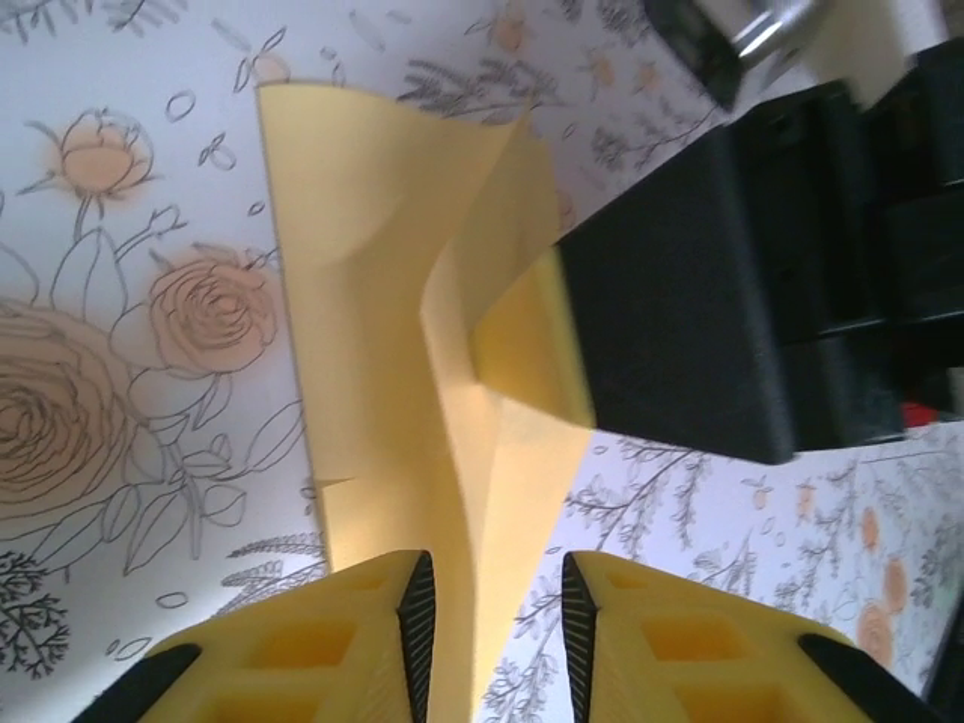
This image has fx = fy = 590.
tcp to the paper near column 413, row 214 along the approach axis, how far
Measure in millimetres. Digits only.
99
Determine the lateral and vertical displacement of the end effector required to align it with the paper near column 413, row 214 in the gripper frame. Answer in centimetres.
left by 2.3, up by 3.7
